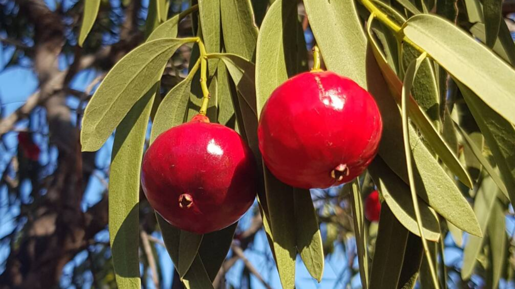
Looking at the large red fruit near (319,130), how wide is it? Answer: 0.024 meters.
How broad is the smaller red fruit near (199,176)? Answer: 0.024 meters.
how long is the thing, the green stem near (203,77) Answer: 0.017 meters.
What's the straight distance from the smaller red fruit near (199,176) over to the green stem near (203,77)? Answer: 0.029 meters.
